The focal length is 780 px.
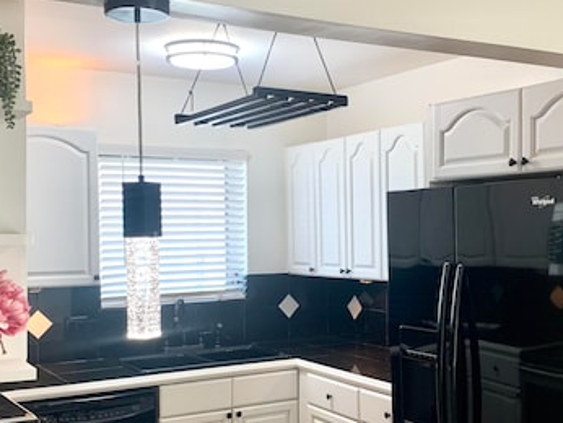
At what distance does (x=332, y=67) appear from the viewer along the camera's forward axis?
4.06 m

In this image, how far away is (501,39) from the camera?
179 cm

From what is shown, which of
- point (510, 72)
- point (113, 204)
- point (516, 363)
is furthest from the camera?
point (113, 204)

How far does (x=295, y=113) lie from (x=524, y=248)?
108 centimetres

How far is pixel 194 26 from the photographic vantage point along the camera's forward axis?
3.25 metres

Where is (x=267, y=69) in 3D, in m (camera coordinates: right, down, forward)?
(-0.07, -0.73, 4.09)

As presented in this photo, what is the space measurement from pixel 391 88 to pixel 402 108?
16 centimetres

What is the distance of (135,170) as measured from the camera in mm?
4322

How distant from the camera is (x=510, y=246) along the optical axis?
2.50 meters

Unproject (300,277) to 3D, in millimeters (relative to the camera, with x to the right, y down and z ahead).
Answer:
(116, 410, 4828)

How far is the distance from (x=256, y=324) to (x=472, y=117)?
82.0 inches

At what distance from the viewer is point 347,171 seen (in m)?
4.14

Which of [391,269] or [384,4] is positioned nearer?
[384,4]

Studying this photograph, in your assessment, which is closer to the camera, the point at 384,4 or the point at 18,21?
the point at 384,4

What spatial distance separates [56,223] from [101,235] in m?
0.44

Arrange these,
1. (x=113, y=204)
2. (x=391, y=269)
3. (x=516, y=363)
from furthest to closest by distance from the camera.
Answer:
(x=113, y=204) → (x=391, y=269) → (x=516, y=363)

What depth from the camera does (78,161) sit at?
12.5 feet

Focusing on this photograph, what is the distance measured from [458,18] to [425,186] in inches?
72.3

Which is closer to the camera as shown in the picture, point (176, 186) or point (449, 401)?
point (449, 401)

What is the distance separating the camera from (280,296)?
4.74 meters

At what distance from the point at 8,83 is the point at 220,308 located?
2.87 m

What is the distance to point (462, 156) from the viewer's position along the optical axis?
10.3ft

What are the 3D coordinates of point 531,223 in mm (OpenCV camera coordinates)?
(776, 39, 2425)
